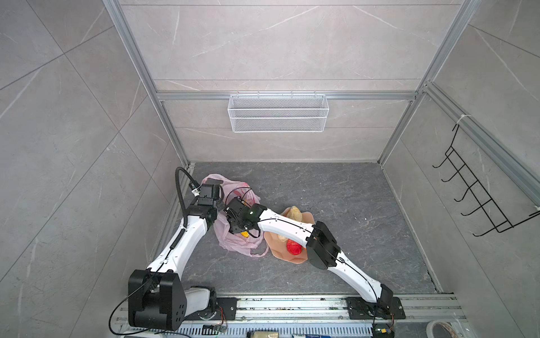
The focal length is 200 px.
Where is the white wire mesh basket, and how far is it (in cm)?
(246, 116), 102.3 cm
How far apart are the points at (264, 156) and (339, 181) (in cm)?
45.6
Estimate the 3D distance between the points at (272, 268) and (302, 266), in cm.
12.5
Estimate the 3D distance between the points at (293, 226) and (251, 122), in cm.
63.7
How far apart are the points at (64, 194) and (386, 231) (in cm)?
117.2
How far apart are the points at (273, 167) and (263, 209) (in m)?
0.55
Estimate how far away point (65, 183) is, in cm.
55.1
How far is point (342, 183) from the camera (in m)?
1.13
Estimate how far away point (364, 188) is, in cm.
111.5
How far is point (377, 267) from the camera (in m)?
0.85
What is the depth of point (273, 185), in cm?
112.9
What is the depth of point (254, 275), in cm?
82.9
